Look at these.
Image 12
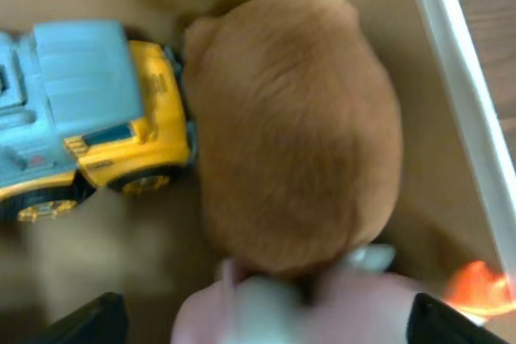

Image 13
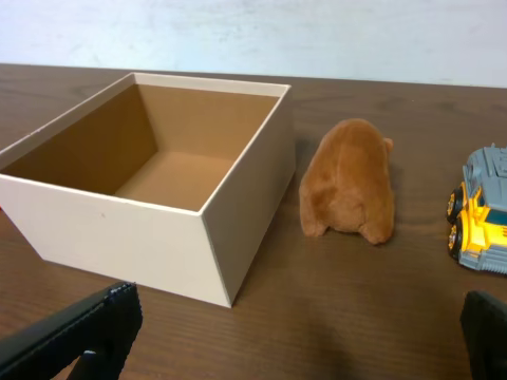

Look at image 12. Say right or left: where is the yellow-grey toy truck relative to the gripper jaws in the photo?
Left
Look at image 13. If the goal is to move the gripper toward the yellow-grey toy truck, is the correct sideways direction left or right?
Right
